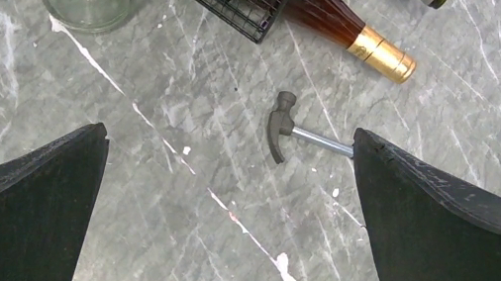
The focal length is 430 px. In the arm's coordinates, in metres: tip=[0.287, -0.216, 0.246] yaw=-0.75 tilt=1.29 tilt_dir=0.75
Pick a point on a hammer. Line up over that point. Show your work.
Hammer: pixel (280, 124)
Going straight down, the gripper lands at: (177, 210)
Gap right in the picture: about 0.086 m
Gap up in the picture: about 0.076 m
Picture right, in the arm's axes = (cos(yaw), sin(yaw)) = (cos(-0.75), sin(-0.75)) = (0.732, -0.682)
Picture up, in the arm's axes = (-sin(yaw), cos(yaw)) = (0.682, 0.732)
Move = gap right * picture right + gap up * picture up = 0.086 * (0.732, -0.682) + 0.076 * (0.682, 0.732) = (0.115, -0.003) m
New position = tip + move = (0.287, -0.216) + (0.115, -0.003) = (0.402, -0.219) m
Length of the move = sqrt(0.115^2 + (-0.003)^2) = 0.115 m
Lined up already (within 0.02 m)? 0.115 >= 0.02, so no
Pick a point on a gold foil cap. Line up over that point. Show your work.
Gold foil cap: pixel (374, 49)
Going straight down, the gripper lands at: (177, 210)
Gap right in the picture: about 0.166 m
Gap up in the picture: about 0.143 m
Picture right, in the arm's axes = (cos(yaw), sin(yaw)) = (cos(-0.75), sin(-0.75)) = (0.732, -0.682)
Picture up, in the arm's axes = (-sin(yaw), cos(yaw)) = (0.682, 0.732)
Move = gap right * picture right + gap up * picture up = 0.166 * (0.732, -0.682) + 0.143 * (0.682, 0.732) = (0.219, -0.009) m
New position = tip + move = (0.287, -0.216) + (0.219, -0.009) = (0.506, -0.225) m
Length of the move = sqrt(0.219^2 + (-0.009)^2) = 0.219 m
Lined up already (within 0.02 m)? 0.219 >= 0.02, so no
